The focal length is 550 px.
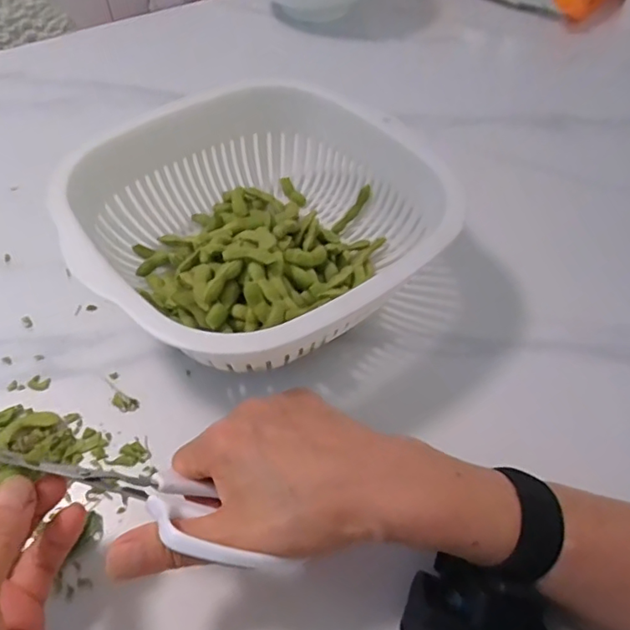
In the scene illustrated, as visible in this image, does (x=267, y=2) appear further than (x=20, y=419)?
Yes

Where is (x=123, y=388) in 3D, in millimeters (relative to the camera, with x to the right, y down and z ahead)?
(-129, 49, 373)

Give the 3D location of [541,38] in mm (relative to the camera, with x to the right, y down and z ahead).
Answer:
(303, -370, 743)

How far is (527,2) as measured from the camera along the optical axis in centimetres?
73.9

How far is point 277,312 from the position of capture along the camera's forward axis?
347mm

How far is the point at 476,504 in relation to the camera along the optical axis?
0.810 feet

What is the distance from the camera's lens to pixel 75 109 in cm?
59.1

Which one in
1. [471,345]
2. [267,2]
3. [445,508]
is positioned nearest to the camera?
[445,508]

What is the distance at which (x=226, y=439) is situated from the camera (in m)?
0.268

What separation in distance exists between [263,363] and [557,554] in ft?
0.598

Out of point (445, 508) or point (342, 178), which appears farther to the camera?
point (342, 178)

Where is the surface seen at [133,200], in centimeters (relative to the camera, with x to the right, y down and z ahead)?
(-14.4, -9.0, 43.8)

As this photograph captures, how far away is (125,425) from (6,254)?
0.199m

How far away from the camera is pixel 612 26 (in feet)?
2.325

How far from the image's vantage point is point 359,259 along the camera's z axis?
1.402 feet

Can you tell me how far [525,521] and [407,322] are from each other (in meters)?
0.188

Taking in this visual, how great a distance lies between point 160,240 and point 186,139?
0.085m

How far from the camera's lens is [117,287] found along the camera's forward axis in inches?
12.24

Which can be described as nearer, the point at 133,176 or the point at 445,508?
the point at 445,508

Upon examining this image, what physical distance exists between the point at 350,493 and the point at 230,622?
105 millimetres

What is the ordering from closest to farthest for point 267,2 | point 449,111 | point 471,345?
point 471,345, point 449,111, point 267,2

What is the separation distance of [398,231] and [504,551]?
257 mm

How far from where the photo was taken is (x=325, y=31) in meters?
0.715
